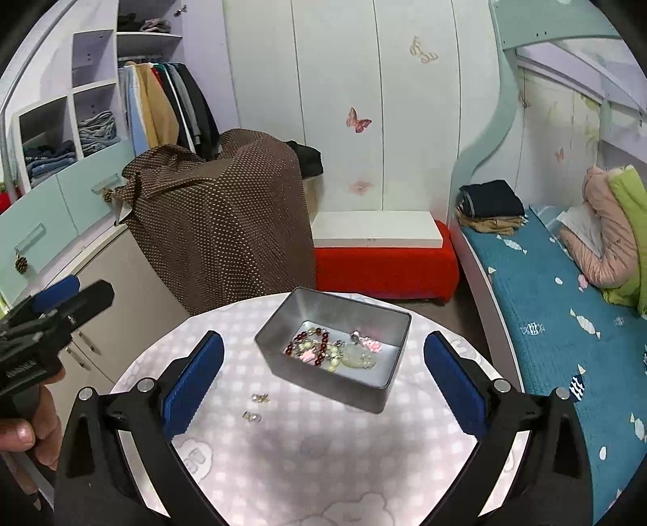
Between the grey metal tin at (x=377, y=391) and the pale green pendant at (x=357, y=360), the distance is 86 millimeters.
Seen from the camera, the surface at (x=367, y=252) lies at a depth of 1101 millimeters.
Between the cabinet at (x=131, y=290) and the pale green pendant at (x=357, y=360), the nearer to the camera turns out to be the pale green pendant.
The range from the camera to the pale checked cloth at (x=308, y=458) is 192 millimeters.
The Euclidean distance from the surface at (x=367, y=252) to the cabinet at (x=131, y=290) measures 982 millimeters.
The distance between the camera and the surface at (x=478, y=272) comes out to 846 millimeters.
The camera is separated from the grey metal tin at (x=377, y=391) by 191 millimeters.
